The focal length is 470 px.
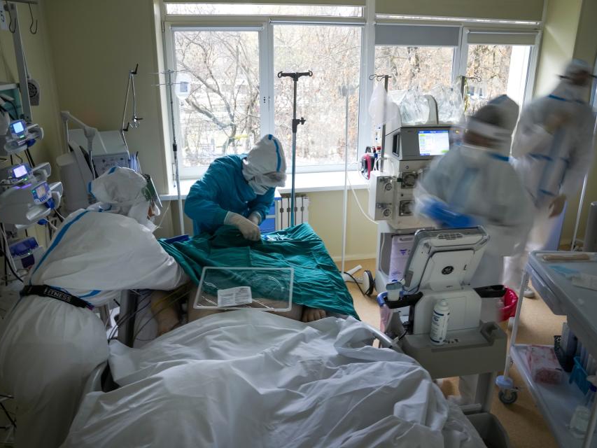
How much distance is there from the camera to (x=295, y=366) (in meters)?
1.54

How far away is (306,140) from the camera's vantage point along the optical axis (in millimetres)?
3992

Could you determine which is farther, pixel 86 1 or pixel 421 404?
pixel 86 1

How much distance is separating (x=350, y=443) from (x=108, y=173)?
4.47ft

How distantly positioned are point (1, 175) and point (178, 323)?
3.14 ft

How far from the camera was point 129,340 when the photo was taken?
6.37 feet

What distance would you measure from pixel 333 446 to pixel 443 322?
781mm

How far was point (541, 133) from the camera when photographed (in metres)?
2.37

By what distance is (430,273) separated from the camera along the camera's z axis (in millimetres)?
1858

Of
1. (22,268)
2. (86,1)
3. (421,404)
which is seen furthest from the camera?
(86,1)

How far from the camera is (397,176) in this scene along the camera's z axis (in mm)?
2959

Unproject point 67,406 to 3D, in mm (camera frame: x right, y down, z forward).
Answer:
(-732, 578, 1486)

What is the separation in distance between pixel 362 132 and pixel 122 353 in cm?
294

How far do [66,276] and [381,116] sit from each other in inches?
87.5

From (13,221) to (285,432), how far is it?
1.38m

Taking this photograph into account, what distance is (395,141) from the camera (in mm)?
2989

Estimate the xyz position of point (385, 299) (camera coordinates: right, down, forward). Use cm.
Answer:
(35, 30, 187)

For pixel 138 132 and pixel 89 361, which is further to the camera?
pixel 138 132

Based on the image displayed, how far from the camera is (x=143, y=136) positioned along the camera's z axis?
11.1 ft

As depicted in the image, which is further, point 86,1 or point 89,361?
point 86,1

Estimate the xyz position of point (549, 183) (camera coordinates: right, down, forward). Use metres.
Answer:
(1.28, -0.21, 2.40)

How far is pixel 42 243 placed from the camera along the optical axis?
286 cm

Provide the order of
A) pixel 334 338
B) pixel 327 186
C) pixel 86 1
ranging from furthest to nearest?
pixel 327 186
pixel 86 1
pixel 334 338
